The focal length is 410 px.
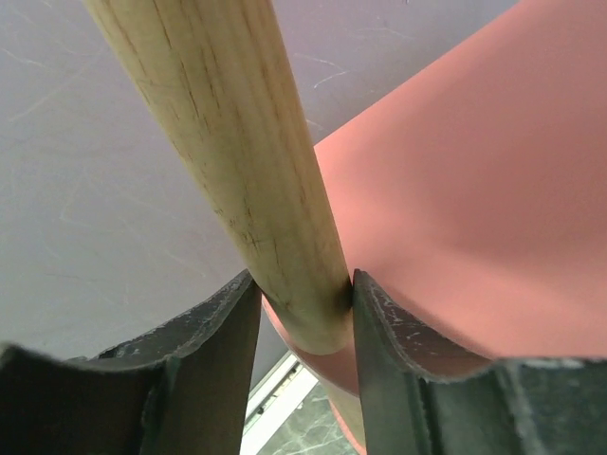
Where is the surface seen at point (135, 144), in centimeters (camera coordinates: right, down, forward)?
(-8.9, -4.4, 22.0)

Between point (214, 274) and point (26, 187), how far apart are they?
13.3 cm

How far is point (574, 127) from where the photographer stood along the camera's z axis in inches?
7.74

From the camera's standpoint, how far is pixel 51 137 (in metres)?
0.192

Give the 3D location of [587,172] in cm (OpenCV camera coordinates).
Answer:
(12.8, -2.5, 17.7)

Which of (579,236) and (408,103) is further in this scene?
(408,103)

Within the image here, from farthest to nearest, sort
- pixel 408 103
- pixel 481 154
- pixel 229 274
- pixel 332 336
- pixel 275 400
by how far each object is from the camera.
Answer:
pixel 275 400
pixel 229 274
pixel 408 103
pixel 481 154
pixel 332 336

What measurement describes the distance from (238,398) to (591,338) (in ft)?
0.391

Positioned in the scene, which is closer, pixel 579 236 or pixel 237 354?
pixel 237 354

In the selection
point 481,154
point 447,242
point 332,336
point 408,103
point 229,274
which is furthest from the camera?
point 229,274

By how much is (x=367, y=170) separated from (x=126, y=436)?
18.2 cm

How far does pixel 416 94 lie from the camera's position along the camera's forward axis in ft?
0.816

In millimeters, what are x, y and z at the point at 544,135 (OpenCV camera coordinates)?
(121, -46, 198)

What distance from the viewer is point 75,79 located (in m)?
0.188

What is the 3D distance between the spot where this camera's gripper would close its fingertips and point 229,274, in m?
0.169

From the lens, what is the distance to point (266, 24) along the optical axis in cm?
7.1

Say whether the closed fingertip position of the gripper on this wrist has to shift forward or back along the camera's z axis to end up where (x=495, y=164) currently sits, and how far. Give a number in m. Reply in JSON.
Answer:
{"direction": "forward", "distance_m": 0.045}

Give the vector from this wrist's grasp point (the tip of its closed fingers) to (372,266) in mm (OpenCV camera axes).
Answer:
(29, -1, 26)

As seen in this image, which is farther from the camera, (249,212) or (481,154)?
(481,154)

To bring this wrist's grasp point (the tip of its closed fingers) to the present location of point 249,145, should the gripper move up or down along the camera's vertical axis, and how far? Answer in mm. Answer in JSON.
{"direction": "up", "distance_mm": 35}

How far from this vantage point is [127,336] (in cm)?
26.9

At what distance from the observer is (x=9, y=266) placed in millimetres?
204

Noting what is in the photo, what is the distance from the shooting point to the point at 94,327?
250 millimetres

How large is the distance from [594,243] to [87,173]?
0.232 meters

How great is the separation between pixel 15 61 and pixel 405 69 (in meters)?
0.286

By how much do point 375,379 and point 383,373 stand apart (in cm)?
1.1

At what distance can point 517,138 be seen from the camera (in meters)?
0.201
